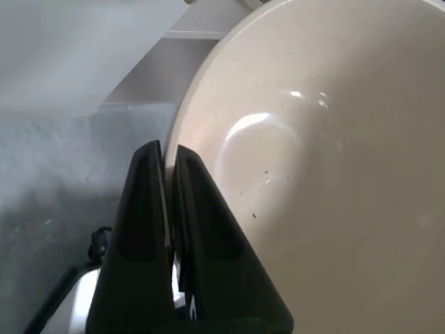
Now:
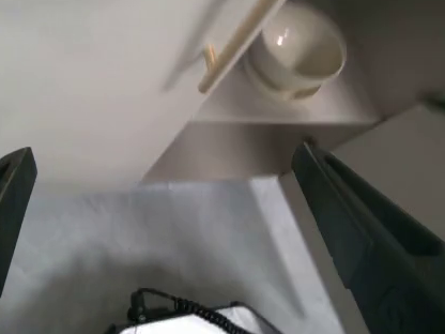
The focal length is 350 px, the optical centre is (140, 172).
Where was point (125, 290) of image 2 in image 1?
[83, 221]
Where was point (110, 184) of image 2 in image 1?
[63, 111]
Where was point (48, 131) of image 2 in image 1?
out of view
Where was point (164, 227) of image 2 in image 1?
[124, 154]
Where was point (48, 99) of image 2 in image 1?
out of view
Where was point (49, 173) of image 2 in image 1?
out of view
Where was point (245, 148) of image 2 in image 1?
hidden
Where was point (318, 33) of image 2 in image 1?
out of view
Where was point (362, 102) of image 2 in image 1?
hidden
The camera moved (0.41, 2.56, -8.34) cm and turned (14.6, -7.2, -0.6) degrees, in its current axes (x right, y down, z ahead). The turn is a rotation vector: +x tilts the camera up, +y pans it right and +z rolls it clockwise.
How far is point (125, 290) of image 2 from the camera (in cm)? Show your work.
Same point in image 1: (83, 221)
Lens distortion: small
Without the rotation = (83, 221) rotated by (-14.6, 7.2, 0.6) degrees = (124, 316)
Disparity in y = 316 - 290 = 26 px
Pixels from centre = 316 - 172 = 144 px
Depth = (focal length * move down - pixels from centre * move ahead) / disparity = (350 * 2.56 - 144 * (-8.34)) / 26 = (896 - (-1200.96)) / 26 = 2096.96 / 26 = 80.7 cm
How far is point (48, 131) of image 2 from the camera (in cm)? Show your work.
Same point in image 1: out of view, so can't triangulate
Depth by eye ≈ 42.6 cm
